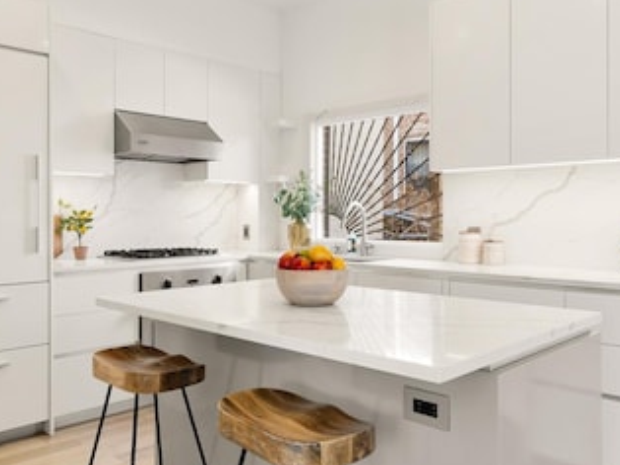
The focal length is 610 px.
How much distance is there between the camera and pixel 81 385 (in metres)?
3.48

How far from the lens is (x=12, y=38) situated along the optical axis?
10.3 feet

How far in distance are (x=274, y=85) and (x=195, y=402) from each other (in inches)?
129

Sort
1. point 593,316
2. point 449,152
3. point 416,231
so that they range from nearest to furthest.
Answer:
1. point 593,316
2. point 449,152
3. point 416,231

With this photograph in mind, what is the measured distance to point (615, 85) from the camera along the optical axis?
2.83m

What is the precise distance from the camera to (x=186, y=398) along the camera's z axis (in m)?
2.17

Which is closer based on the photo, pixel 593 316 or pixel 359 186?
pixel 593 316

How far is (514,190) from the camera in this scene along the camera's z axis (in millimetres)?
3542

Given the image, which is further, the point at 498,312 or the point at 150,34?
the point at 150,34

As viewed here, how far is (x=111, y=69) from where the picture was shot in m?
3.84

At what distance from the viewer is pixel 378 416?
1.61 meters

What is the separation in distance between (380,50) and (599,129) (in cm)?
178

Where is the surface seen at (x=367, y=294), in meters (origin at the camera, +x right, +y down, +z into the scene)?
(0.20, 0.22, 2.21)

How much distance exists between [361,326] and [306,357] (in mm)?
248

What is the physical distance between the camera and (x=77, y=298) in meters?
3.45

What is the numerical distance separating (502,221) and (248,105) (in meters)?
2.16

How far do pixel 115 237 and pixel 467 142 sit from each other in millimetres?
2390

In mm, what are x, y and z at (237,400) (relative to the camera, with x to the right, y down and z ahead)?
(-194, 444, 1620)

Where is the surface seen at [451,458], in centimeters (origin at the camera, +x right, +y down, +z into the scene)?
(33, 53, 146)

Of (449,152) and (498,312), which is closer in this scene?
(498,312)

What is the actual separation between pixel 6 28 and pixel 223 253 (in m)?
2.02

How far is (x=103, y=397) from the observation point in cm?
351

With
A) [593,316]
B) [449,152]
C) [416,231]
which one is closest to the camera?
[593,316]
